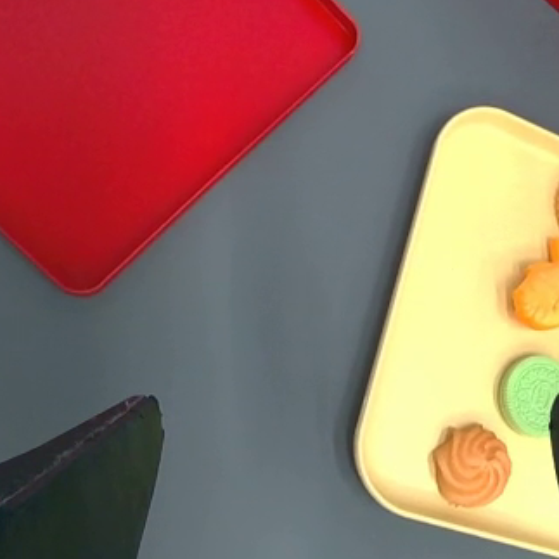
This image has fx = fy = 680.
> Suppose a robot drags the orange swirl a little to the right. Relative to the image, is that toward the centre or away from the centre?
away from the centre
> In top-left-origin pixel coordinates, is the y of the orange fish minus the y of the orange swirl negative or positive?
negative
